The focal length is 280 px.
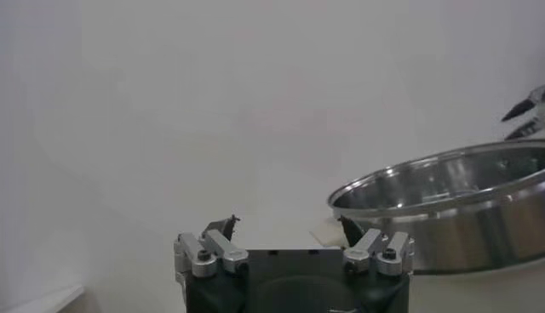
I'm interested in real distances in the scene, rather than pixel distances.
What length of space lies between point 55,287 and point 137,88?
0.523 m

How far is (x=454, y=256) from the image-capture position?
0.870ft

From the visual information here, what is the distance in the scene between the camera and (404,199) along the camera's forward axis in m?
0.512

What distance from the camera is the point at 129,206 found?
0.682 metres

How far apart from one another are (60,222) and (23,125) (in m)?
0.244

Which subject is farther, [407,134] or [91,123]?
[407,134]

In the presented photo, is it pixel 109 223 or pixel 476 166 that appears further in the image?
pixel 109 223

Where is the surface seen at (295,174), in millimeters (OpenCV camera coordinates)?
(59, 35, 716)

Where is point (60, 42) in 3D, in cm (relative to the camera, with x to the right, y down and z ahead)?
(-49.7, -27.7, 65.3)

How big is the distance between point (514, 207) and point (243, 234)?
1.841 feet

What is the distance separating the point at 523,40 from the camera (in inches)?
30.92

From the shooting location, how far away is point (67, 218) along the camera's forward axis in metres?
0.671

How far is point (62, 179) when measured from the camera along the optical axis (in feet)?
2.187

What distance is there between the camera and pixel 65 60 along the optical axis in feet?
2.150

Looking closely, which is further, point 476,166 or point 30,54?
point 30,54

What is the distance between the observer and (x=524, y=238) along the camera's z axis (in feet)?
0.818

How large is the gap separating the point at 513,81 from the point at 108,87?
1.075 m

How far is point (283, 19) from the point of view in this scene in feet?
2.298

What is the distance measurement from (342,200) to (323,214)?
259 mm

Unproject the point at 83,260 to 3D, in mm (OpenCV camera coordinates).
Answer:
(-460, 243, 678)

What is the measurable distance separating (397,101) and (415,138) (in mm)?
109
